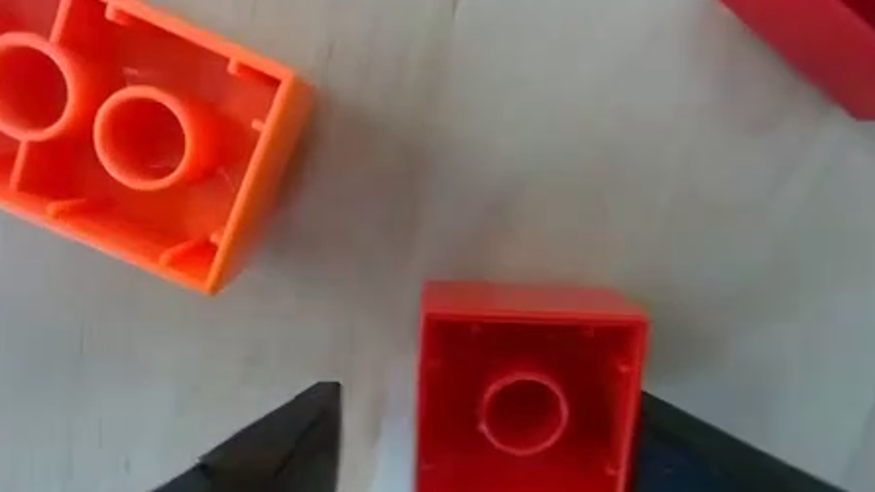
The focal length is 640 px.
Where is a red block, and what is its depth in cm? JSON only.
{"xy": [531, 349], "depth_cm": 9.9}
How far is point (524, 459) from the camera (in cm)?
10.0
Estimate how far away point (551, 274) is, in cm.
11.1
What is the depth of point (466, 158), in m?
0.106
